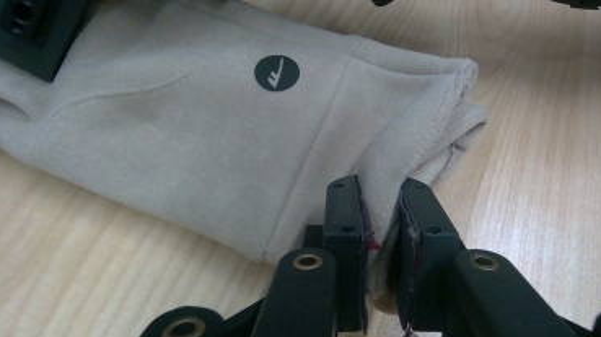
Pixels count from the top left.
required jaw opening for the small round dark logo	1.7 cm.
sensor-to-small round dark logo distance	13.7 cm.
